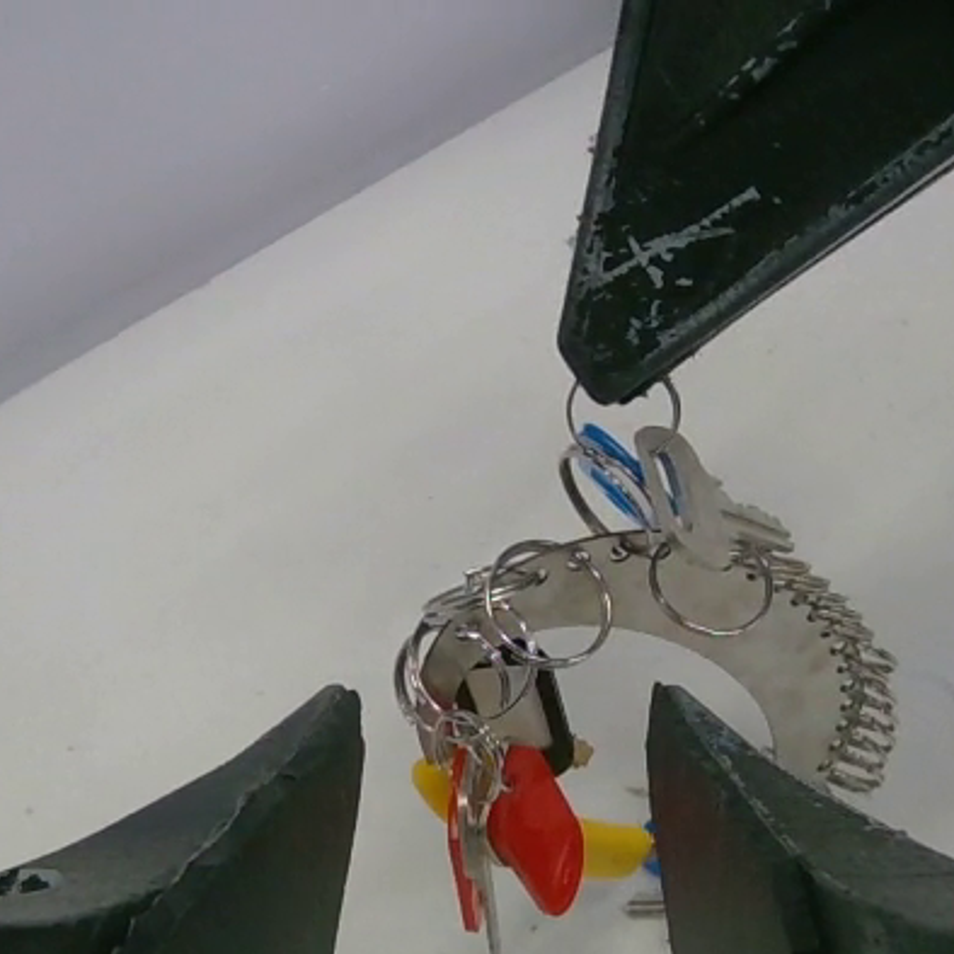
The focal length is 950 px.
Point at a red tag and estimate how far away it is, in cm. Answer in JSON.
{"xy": [536, 829], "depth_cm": 18.5}
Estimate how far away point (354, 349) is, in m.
0.505
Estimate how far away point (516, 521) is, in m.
0.384
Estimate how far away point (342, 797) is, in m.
0.125
